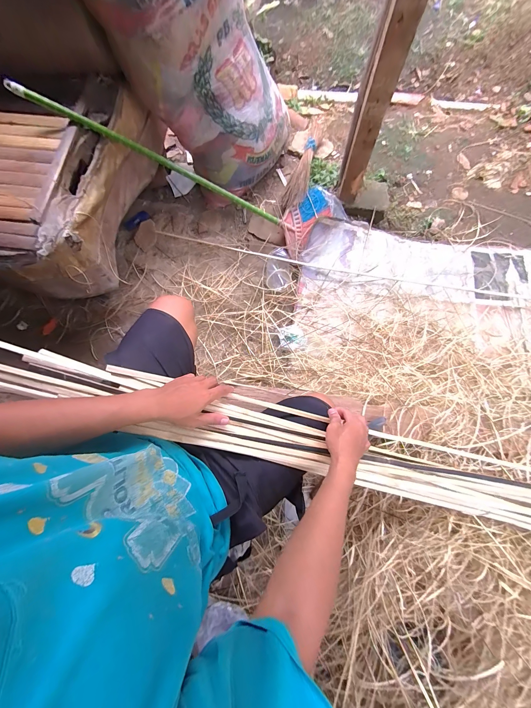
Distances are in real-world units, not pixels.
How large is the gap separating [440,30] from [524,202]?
1.23 m

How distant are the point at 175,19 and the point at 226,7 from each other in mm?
182

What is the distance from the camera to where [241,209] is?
1052mm

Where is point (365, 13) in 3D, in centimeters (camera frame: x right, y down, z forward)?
(58.0, -197.7, 154.1)

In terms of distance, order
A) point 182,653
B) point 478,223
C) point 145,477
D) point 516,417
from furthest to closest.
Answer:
1. point 478,223
2. point 516,417
3. point 145,477
4. point 182,653

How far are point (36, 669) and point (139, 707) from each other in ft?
0.21

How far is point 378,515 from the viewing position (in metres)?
0.66

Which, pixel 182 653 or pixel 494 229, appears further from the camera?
pixel 494 229

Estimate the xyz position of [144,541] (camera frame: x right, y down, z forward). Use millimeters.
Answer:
(-124, 193, 273)

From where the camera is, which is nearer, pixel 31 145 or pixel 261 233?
pixel 31 145

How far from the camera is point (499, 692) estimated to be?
19.25 inches

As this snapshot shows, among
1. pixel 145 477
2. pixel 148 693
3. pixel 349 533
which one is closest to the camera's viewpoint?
pixel 148 693

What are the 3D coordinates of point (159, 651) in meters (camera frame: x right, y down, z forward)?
(-0.079, 0.221, 0.196)

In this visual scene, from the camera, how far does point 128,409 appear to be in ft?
1.37

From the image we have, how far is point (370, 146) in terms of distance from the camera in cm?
83.7

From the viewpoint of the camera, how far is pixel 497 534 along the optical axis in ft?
2.03

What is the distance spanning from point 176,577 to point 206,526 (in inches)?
6.02

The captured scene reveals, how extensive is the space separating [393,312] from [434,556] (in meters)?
0.72

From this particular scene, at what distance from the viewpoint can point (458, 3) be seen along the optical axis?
150.1 cm

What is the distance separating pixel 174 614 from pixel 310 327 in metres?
0.80

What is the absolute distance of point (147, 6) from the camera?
0.54 m

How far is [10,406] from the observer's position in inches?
14.06

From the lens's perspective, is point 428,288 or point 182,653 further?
point 428,288
